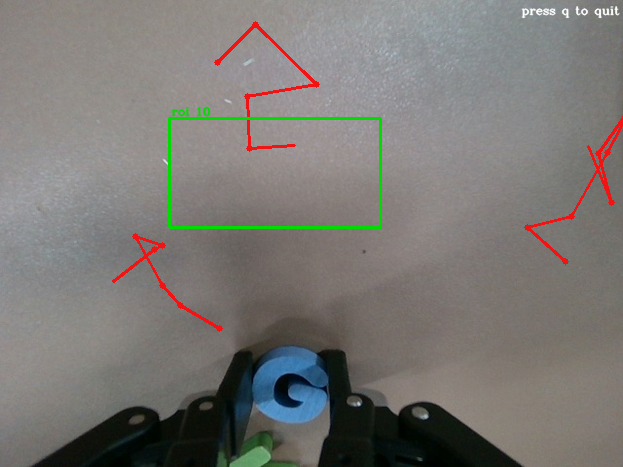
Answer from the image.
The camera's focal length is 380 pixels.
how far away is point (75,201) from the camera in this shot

Point (75,201) sits about 140 mm away.

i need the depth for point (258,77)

It's roughly 133 mm from the lens.

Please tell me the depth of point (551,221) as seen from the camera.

148 mm.

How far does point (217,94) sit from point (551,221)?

About 136 mm, straight-line.

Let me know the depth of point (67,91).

I'd estimate 131 mm.

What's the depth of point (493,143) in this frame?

Around 140 mm.

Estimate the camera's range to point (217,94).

133 mm.

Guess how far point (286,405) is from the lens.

It's 150 mm away.

